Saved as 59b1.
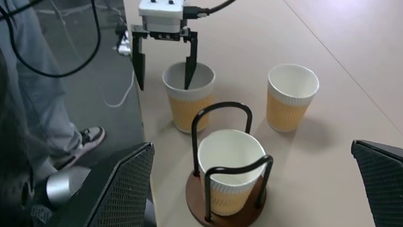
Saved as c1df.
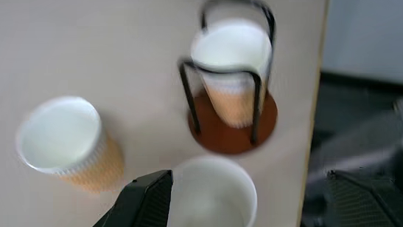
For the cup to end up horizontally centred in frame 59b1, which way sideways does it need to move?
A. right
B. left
B

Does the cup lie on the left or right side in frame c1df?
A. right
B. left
B

